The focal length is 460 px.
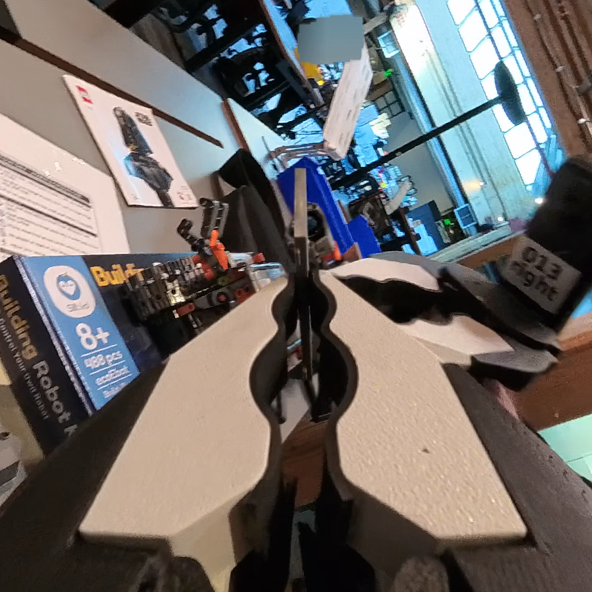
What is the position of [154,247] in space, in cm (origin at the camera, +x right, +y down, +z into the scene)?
(-18.8, -6.1, 61.9)

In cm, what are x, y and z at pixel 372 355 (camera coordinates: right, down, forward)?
(1.6, 1.3, 9.7)

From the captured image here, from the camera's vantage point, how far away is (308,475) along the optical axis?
3.829 ft

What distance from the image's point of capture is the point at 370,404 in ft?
0.27

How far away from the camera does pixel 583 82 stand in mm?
4973

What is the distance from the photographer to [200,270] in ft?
1.41

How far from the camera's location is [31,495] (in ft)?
0.22

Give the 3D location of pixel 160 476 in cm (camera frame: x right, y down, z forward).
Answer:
(-2.1, 2.9, 7.0)

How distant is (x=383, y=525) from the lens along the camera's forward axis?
0.06 meters

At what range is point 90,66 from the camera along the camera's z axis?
67.6 cm

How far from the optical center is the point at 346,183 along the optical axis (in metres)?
3.32

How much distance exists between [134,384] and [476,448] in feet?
0.21

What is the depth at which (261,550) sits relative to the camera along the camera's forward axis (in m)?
0.28
